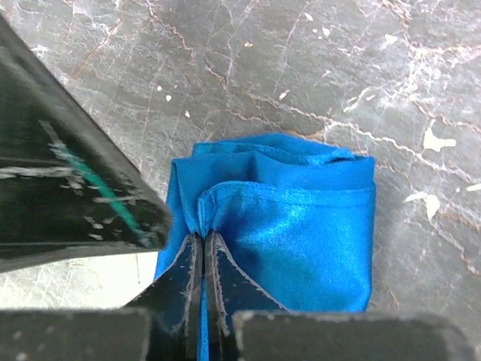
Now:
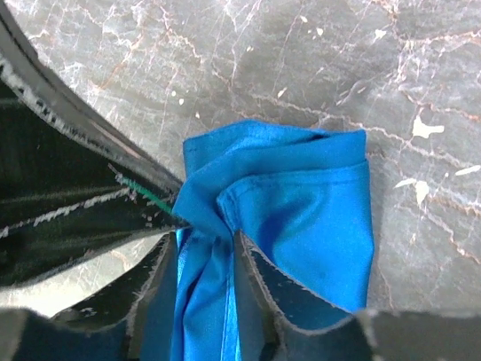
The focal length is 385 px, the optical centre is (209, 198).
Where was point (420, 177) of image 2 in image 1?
[430, 192]
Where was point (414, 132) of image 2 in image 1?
[425, 145]
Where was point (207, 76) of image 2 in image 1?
[198, 72]
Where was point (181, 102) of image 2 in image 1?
[168, 98]
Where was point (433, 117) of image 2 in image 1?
[445, 130]
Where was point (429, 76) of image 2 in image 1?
[441, 88]
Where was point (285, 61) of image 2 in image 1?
[287, 61]
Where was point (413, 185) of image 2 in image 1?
[423, 200]
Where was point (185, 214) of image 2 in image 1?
moved
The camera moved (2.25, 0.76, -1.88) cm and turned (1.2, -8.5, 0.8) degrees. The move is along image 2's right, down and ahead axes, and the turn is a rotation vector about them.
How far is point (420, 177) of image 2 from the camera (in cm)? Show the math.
In image 1: (430, 192)
Lens distortion: small
With the camera's turn undone = (430, 192) rotated by (-1.2, 8.5, -0.8) degrees = (514, 196)
Shift in x = 514 - 420 = 94 px
Pixels from centre = 514 - 209 = 305 px
Depth = (focal length * move right - pixels from centre * move ahead) / shift = (385 * 2.25 - 305 * (-1.88)) / 94 = (866.25 - (-573.4)) / 94 = 1439.65 / 94 = 15.3 cm
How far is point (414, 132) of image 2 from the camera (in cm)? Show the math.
In image 1: (425, 145)
Lens distortion: small
With the camera's turn undone = (425, 145) rotated by (-1.2, 8.5, -0.8) degrees = (506, 144)
Shift in x = 506 - 414 = 92 px
Pixels from centre = 506 - 209 = 297 px
Depth = (focal length * move right - pixels from centre * move ahead) / shift = (385 * 2.25 - 297 * (-1.88)) / 92 = (866.25 - (-558.36)) / 92 = 1424.61 / 92 = 15.5 cm
